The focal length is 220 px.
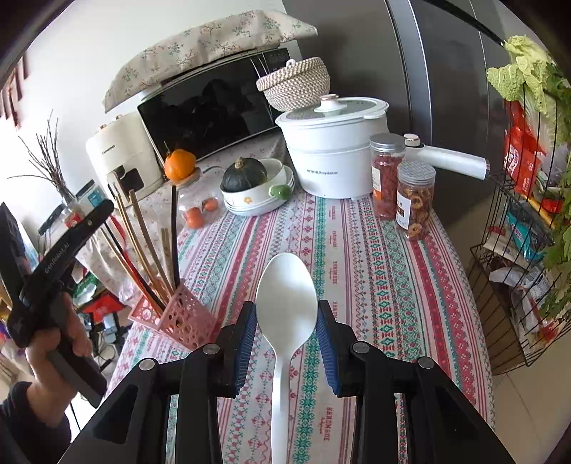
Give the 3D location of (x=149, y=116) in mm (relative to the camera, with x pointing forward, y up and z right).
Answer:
(416, 358, -363)

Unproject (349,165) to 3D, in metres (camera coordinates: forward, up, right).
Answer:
(0.362, 0.154, 0.113)

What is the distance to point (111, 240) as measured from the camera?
24.3cm

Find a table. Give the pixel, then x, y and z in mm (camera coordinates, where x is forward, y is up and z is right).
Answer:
(389, 286), at (282, -49, 143)

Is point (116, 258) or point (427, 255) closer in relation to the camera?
point (427, 255)

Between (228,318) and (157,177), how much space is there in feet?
1.844

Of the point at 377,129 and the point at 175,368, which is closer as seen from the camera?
the point at 175,368

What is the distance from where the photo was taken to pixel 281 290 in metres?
0.122

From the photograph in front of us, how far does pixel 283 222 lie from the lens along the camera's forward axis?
44.0cm

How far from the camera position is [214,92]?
45.1 centimetres

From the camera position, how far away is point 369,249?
33.6 centimetres

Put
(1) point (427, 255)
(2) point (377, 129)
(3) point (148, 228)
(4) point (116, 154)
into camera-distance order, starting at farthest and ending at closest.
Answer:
(3) point (148, 228) → (4) point (116, 154) → (2) point (377, 129) → (1) point (427, 255)

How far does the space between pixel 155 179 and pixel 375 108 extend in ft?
2.159

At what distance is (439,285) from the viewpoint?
0.822 ft

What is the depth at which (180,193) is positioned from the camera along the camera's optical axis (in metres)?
0.464

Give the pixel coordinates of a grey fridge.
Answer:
[446,71]

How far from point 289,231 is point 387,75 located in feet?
1.605

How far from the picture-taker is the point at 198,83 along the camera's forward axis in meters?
0.416

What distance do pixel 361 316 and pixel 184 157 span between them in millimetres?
470
